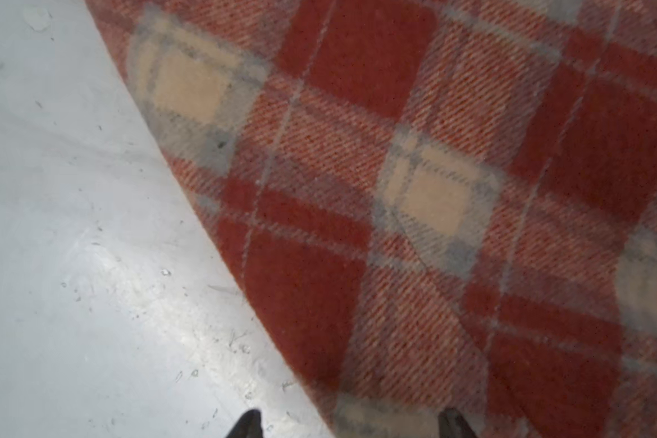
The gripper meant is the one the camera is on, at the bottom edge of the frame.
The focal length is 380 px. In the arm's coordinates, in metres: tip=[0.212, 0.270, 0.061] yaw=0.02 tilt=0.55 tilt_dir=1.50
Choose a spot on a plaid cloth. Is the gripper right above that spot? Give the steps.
Plaid cloth: at (524, 118)
Where the gripper would land: (349, 386)
Offset right in the image ≈ 0.062 m
Offset up in the image ≈ 0.086 m
Image right, in the arm's axes = (cos(yaw), sin(yaw)) = (cos(0.02), sin(0.02)) = (1.000, 0.020)
Image up, in the arm's axes = (-sin(yaw), cos(yaw)) = (-0.020, 1.000)
Move = offset right · image right + offset up · image up = 0.062 · (1.000, 0.020) + 0.086 · (-0.020, 1.000) = (0.060, 0.087) m
New position = tip + move = (0.212, 0.270) + (0.060, 0.087) = (0.272, 0.357) m
Distance to move = √(0.060² + 0.087²) = 0.106 m
Lined up (within 0.02 m)? 0.106 ≥ 0.02, so no
